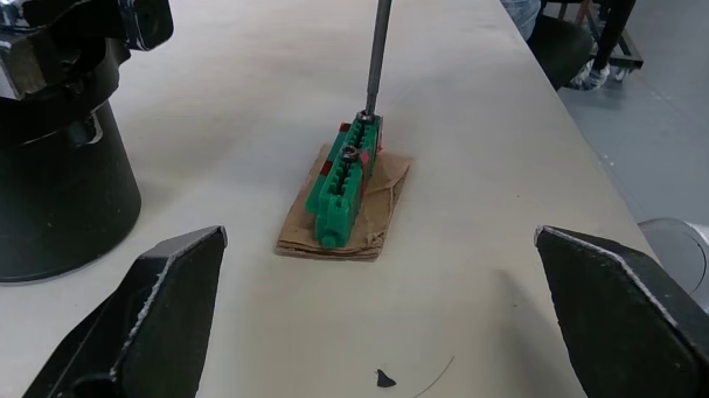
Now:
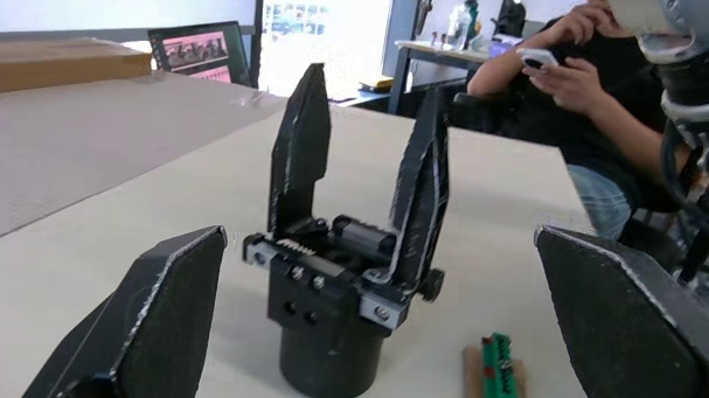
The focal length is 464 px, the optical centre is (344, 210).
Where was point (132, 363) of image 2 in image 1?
on the gripper
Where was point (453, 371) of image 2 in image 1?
[271, 187]
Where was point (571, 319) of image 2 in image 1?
on the gripper
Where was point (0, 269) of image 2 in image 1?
out of view
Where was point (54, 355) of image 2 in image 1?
on the gripper
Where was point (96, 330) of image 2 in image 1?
on the gripper
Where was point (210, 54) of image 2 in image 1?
out of view
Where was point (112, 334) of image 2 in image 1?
on the gripper
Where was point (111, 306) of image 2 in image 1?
on the gripper
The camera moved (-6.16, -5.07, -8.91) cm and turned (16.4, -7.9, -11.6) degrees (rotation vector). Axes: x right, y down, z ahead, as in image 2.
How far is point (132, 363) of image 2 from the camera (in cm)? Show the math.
Same point in image 1: it moves with the camera, so can't triangulate
Estimated depth ≈ 6.1 cm
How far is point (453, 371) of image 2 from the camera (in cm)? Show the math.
Same point in image 1: (271, 187)
Lens distortion: small
With the camera's turn undone = (271, 187) rotated by (-16.4, 7.9, 11.6) degrees = (327, 313)
Shift in x = 327 - 453 = -126 px
Pixels from centre = 327 - 344 = -17 px
Depth = (focal length * move right - pixels from centre * move ahead) / shift = (464 * (-6.16) - (-17) * (-8.91)) / (-126) = (-2858.24 - 151.47) / (-126) = -3009.71 / (-126) = 23.9 cm
